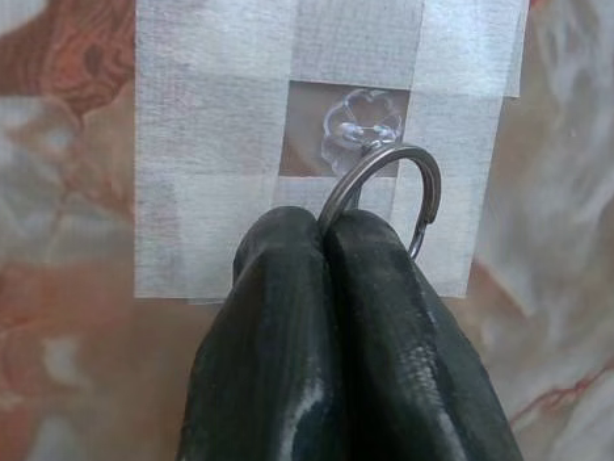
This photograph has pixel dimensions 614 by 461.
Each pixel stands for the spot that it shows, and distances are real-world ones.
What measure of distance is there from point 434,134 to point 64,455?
0.411 ft

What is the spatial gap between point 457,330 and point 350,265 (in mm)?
16

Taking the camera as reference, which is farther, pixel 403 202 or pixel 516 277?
pixel 516 277

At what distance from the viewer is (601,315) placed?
211mm

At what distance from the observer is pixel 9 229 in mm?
106

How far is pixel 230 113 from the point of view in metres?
0.116

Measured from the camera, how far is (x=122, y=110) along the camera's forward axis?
106 millimetres

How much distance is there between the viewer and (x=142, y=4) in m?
0.100

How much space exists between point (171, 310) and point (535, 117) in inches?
4.60

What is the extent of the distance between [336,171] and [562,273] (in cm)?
10.4

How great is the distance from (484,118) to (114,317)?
4.34 inches

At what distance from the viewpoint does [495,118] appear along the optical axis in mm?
149

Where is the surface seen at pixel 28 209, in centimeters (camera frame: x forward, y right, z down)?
(10.6, -5.8, -0.4)

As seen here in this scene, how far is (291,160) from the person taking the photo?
0.127 m

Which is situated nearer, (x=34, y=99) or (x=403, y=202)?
(x=34, y=99)

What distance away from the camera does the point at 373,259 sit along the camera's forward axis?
2.92 inches

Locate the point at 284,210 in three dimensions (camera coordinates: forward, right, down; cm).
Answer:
(9.7, -0.4, -0.4)

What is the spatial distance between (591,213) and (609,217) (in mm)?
10

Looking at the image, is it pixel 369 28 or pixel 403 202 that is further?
pixel 403 202

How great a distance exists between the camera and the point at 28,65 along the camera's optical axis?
9.6cm

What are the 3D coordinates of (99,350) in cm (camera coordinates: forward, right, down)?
(12.4, -4.9, 2.8)

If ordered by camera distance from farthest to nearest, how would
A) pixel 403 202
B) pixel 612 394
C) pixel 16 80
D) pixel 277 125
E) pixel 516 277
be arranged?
1. pixel 612 394
2. pixel 516 277
3. pixel 403 202
4. pixel 277 125
5. pixel 16 80

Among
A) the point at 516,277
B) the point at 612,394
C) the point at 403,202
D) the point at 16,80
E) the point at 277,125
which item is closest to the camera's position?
the point at 16,80
